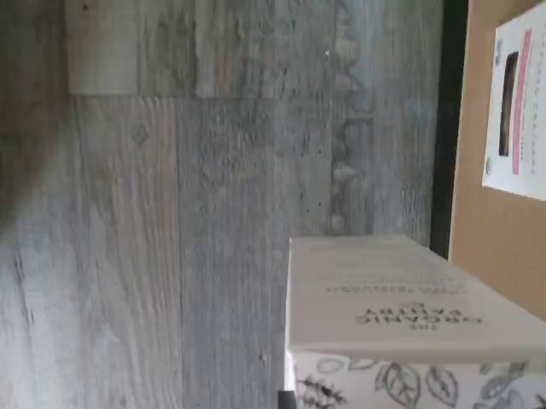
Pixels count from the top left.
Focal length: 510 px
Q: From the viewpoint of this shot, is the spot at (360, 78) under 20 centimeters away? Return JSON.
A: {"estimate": false}
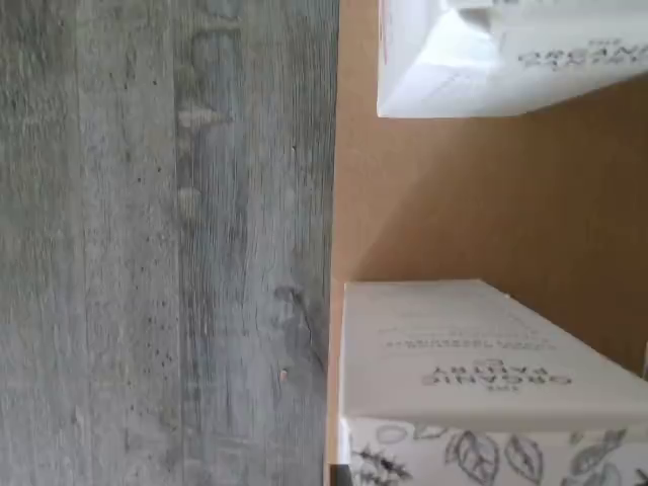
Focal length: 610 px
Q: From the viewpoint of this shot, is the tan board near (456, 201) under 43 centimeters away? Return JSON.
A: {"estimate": true}
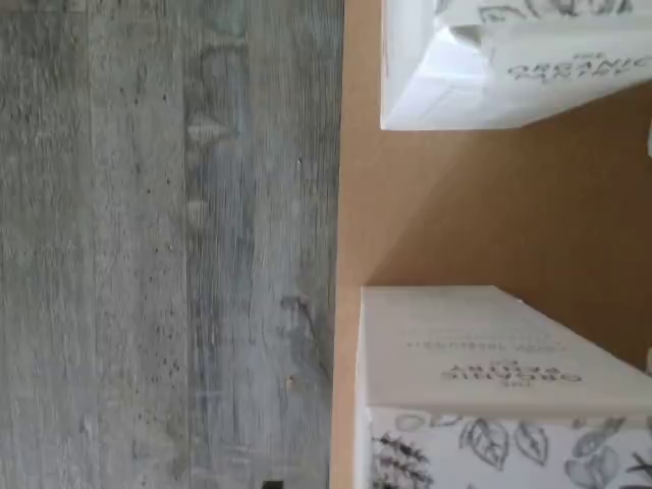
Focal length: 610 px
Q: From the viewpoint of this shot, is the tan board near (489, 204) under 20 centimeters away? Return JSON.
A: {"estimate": false}
